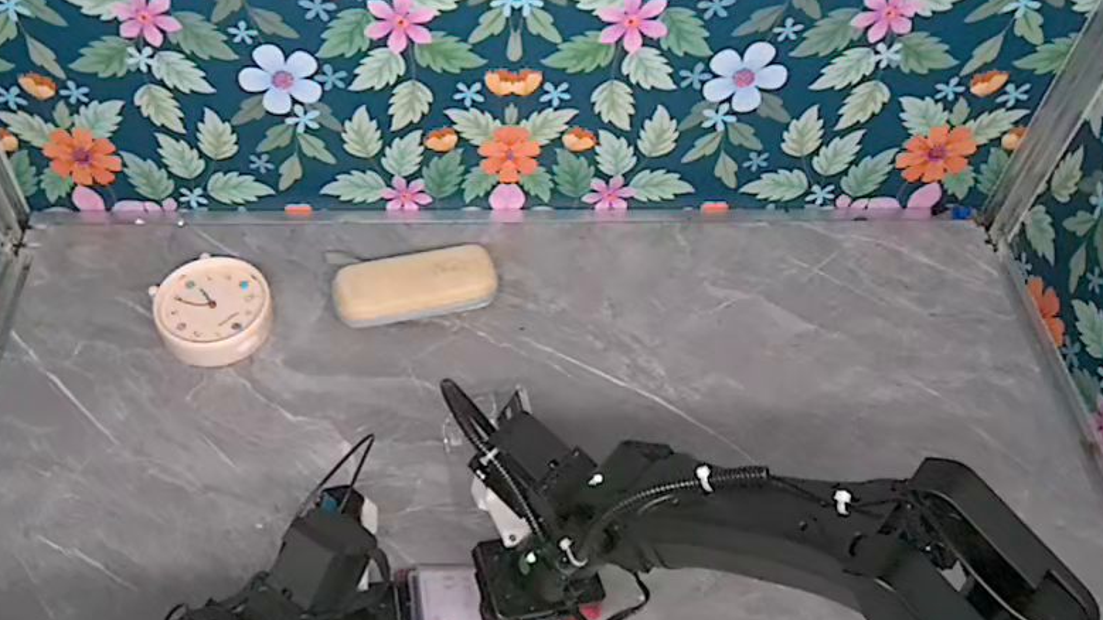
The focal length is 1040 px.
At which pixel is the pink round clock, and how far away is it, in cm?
(210, 309), 111.6 cm
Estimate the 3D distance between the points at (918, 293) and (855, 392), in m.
0.170
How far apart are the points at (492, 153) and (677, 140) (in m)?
0.213
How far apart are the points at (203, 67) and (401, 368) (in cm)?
38.6
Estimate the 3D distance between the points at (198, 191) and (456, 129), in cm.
32.4
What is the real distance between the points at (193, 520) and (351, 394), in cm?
20.2
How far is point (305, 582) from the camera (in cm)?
71.7
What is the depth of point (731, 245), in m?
1.214
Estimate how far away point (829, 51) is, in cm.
109.1
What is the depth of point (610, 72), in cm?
111.3
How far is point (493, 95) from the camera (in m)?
1.141
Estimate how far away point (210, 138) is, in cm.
118.4
